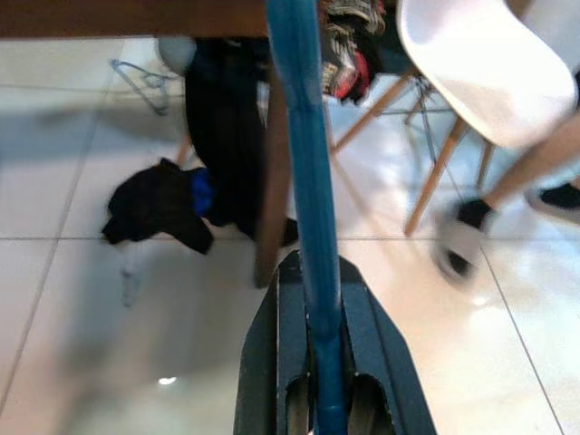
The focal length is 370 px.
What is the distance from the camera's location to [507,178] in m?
1.00

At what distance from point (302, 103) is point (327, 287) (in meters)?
0.03

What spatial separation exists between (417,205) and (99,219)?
33.49 inches

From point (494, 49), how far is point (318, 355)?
1055 mm

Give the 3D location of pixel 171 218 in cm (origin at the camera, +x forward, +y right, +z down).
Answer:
(95.9, -30.9, 2.1)

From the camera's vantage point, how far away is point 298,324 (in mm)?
75

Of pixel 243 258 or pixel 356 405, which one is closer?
pixel 356 405

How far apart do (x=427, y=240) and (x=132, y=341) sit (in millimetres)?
817

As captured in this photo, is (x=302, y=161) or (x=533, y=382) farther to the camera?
(x=533, y=382)

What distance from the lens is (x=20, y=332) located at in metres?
0.80

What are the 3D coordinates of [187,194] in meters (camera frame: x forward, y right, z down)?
(0.985, -0.276, -0.043)

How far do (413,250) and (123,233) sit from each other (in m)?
0.78

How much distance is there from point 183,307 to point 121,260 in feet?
0.66

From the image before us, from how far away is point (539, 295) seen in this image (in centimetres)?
100.5

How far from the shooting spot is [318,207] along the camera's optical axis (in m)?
0.07

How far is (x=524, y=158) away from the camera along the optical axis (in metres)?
0.95

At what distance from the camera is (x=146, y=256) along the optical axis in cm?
92.3

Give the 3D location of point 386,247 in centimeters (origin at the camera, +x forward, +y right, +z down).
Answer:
(103.4, 27.1, 10.5)

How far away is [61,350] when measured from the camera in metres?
0.79

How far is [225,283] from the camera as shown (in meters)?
0.91

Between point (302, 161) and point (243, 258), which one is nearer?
point (302, 161)
